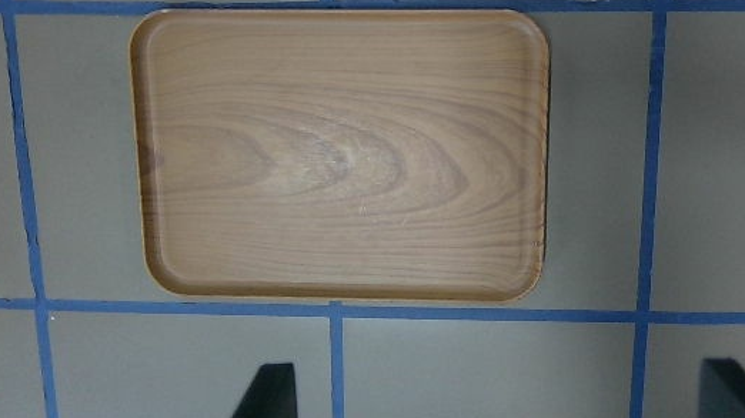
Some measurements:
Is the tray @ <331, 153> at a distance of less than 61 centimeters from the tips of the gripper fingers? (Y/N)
Y
